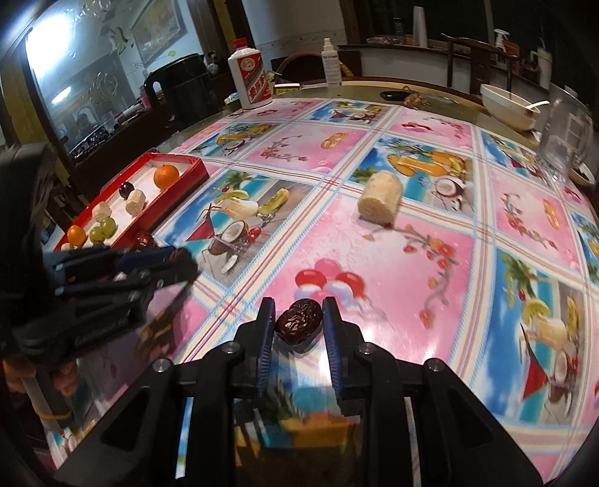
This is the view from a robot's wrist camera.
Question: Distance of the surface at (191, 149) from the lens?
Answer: 362 mm

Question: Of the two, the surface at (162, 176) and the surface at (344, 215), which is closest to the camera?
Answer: The surface at (344, 215)

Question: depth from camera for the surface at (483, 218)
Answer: 154 mm

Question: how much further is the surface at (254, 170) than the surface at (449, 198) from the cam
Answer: 83 mm

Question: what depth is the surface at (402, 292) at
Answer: 133 mm

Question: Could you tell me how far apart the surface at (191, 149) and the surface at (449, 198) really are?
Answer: 405 mm

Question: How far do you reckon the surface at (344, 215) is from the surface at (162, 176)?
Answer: 231 mm

